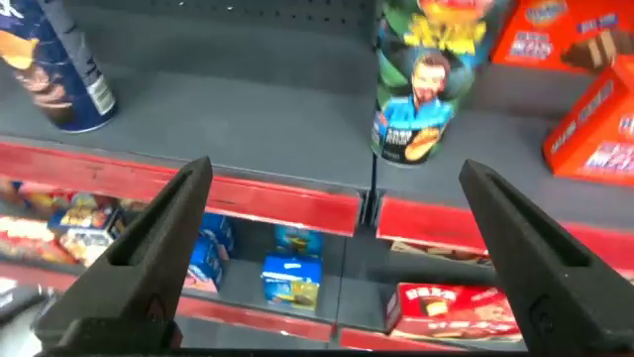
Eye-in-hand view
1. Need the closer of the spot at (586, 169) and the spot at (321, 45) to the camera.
spot at (586, 169)
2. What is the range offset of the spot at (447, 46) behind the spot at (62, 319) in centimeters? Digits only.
15.1
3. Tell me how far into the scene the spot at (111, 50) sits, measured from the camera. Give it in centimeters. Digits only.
39.4
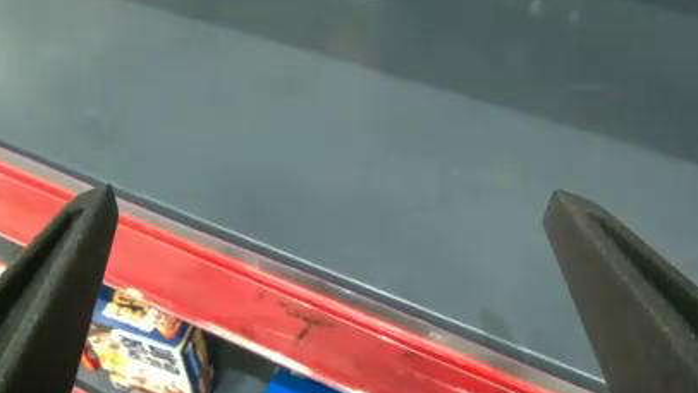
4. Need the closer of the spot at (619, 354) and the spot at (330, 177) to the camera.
spot at (619, 354)
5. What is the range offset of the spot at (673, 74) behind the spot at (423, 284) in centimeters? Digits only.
10.9
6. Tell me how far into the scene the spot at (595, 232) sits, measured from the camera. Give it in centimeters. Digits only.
11.2
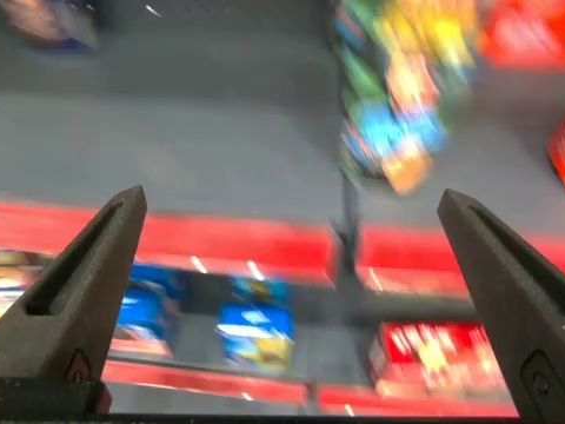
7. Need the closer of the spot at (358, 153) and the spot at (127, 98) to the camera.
spot at (358, 153)
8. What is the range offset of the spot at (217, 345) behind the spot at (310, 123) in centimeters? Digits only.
24.4
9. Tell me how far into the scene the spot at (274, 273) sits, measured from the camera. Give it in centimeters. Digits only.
30.2
